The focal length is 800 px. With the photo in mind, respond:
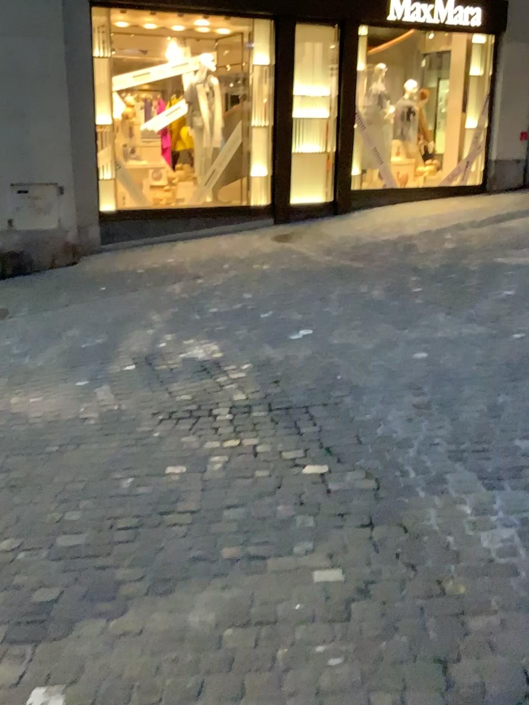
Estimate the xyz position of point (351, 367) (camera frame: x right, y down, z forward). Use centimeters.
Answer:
(53, 9, 493)

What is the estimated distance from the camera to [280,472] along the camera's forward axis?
3418 millimetres

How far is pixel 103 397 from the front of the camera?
4734 mm

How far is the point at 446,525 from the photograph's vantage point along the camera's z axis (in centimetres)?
284

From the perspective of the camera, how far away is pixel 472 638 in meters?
2.18

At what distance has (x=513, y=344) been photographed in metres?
5.06

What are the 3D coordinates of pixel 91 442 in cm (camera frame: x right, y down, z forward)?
(-86, 45, 398)

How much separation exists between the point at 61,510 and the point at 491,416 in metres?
2.07

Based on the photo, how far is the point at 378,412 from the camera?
4.10m

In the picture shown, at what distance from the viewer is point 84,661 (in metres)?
2.15

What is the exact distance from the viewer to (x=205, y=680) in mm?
2058

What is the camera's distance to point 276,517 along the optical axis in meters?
2.98

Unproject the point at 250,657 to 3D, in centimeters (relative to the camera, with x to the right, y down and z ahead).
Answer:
(-4, 81, 214)

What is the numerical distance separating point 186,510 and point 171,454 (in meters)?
0.67
